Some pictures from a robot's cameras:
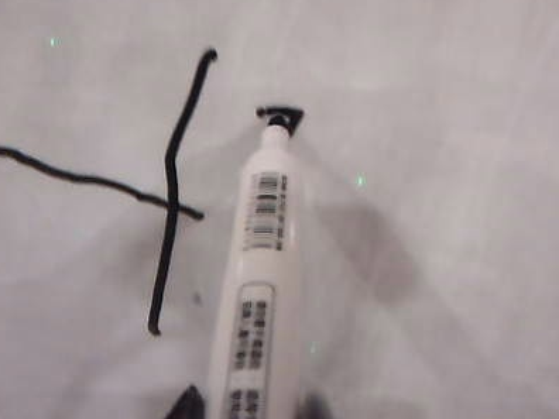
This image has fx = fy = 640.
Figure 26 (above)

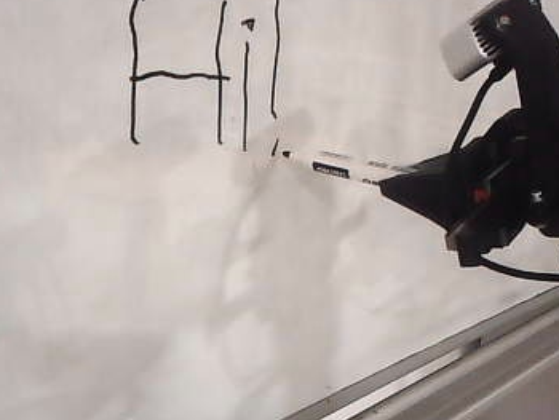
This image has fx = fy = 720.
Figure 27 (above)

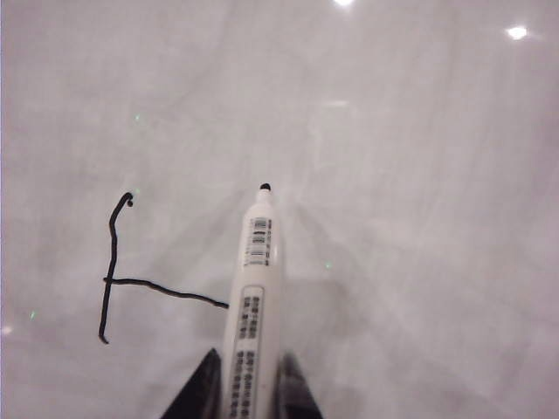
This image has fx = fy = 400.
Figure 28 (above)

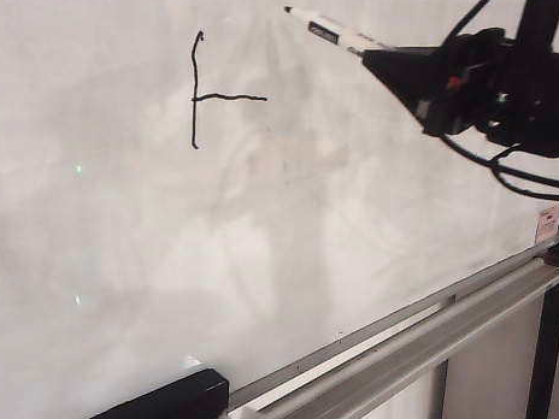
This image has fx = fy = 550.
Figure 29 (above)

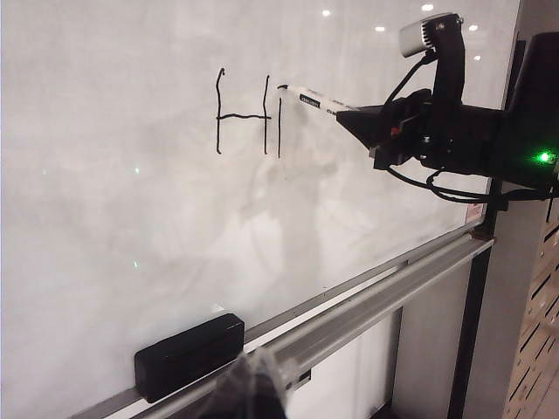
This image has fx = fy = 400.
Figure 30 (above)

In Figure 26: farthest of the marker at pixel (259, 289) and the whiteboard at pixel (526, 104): the whiteboard
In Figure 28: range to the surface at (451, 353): 19.4 centimeters
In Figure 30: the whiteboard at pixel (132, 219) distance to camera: 36.7 centimeters
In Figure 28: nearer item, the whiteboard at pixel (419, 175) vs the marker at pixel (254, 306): the marker
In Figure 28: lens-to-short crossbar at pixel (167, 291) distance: 20.3 centimeters
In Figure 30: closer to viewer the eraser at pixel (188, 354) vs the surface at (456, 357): the eraser at pixel (188, 354)
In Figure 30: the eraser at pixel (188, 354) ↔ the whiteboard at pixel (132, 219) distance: 16.0 centimeters
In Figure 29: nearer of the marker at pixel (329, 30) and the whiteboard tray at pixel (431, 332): the marker
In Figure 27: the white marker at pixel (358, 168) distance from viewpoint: 48.2 centimeters
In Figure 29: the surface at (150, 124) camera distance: 38.9 centimeters
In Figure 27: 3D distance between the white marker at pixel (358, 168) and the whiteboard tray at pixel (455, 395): 34.2 centimeters
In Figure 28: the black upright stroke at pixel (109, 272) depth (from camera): 20.3 centimeters
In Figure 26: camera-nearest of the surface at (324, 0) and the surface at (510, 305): the surface at (324, 0)
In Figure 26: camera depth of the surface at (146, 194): 17.9 centimeters
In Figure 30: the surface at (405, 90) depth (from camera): 63.8 centimeters
